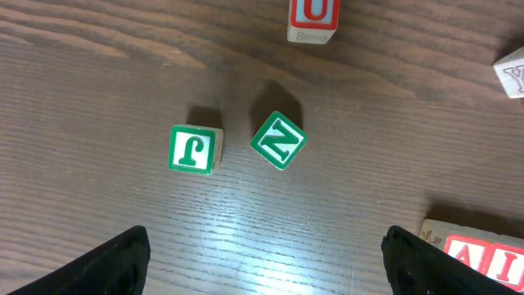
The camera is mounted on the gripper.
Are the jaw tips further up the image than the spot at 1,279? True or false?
True.
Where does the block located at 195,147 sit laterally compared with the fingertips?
Left: 4.5 cm.
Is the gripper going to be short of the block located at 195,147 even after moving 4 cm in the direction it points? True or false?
True.
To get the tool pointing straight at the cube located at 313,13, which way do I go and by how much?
Right: 3.2 cm / up: 7.5 cm.
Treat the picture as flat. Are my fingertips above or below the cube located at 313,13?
Below.
